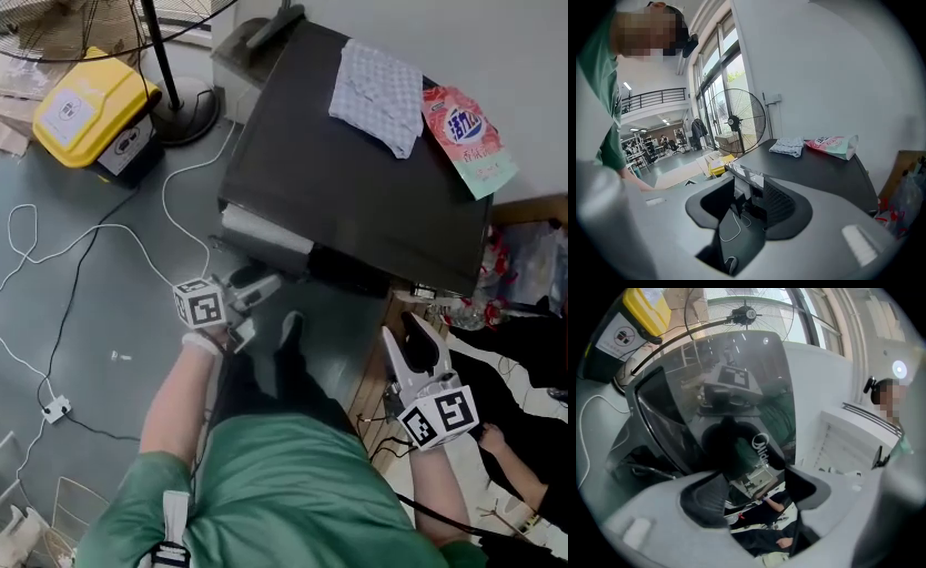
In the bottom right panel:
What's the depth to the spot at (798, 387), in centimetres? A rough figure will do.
97 centimetres

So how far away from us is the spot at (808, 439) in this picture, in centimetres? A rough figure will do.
161 centimetres

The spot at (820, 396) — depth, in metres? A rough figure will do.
1.16 metres

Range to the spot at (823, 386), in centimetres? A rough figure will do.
110 centimetres

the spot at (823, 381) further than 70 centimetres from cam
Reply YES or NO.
YES

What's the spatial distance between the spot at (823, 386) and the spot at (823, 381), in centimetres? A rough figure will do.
9 centimetres

